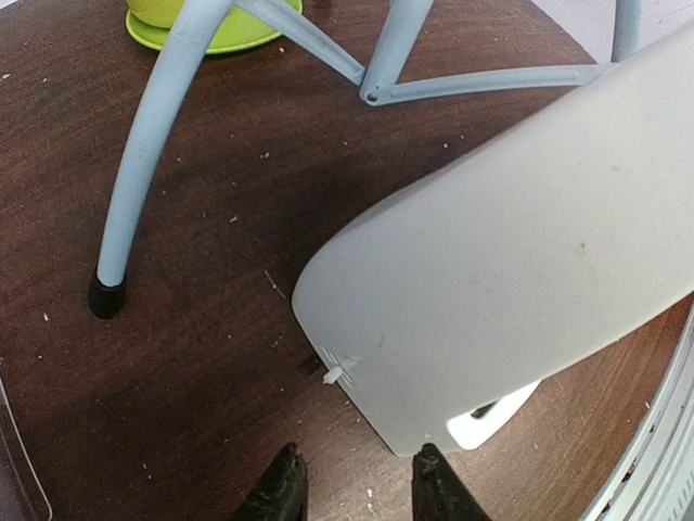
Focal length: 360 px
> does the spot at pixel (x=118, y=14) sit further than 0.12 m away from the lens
yes
